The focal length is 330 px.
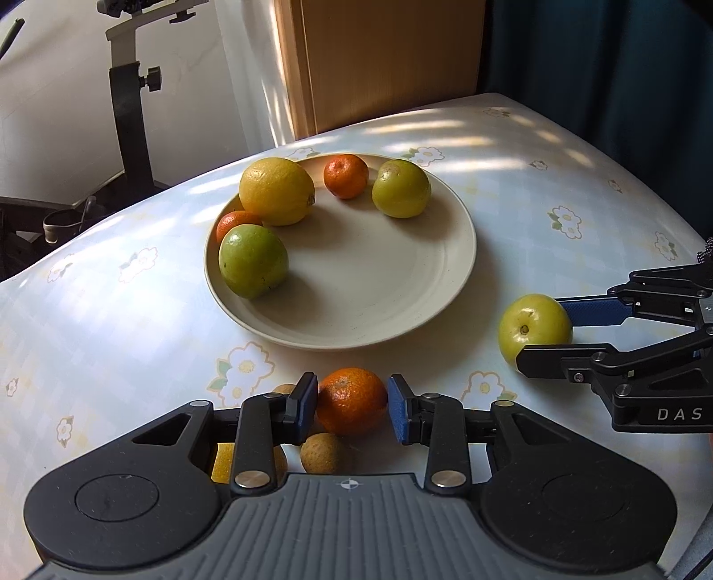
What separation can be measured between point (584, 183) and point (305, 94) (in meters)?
0.359

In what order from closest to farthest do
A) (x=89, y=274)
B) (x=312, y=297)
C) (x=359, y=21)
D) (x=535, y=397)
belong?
(x=535, y=397), (x=312, y=297), (x=89, y=274), (x=359, y=21)

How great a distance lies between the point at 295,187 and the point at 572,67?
0.509m

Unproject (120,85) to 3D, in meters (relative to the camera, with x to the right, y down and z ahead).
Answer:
(-0.436, -0.408, 0.412)

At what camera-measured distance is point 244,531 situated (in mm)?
44

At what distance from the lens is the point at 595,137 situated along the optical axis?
1.284 ft

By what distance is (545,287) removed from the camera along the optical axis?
223mm

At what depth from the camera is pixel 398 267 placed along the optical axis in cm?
23.6

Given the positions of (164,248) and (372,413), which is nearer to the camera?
(372,413)

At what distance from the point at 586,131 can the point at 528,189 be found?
30.0 cm

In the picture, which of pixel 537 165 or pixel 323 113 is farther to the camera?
pixel 323 113

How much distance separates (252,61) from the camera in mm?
507

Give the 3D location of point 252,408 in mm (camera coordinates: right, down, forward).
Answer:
(-31, 33, 98)

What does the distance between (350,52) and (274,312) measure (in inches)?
13.65

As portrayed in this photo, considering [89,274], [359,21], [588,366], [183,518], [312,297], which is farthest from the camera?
[359,21]

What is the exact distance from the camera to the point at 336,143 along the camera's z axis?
1.154 ft

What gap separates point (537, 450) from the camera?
0.062 metres

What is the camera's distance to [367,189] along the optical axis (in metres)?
0.283

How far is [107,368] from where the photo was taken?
202mm

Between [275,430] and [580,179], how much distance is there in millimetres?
404

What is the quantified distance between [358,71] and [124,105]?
46.3 cm

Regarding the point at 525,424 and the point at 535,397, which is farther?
the point at 535,397

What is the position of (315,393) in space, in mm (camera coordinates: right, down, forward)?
(-16, 39, 140)
